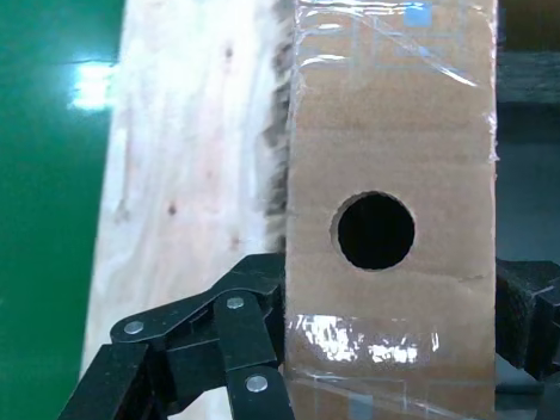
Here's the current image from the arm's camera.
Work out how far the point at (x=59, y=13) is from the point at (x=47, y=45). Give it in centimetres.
Roughly 3.0 centimeters.
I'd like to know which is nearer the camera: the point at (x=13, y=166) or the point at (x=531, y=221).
The point at (x=531, y=221).
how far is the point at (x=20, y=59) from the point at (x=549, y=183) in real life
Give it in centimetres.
Roughly 46.0 centimeters.
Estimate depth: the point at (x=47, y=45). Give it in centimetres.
Roughly 48.3 centimeters.
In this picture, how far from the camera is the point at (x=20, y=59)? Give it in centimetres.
Roughly 48.8 centimeters.
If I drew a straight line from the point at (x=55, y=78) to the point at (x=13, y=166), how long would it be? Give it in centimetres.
Roughly 8.5 centimeters.
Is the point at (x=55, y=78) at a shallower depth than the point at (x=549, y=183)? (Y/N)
N.
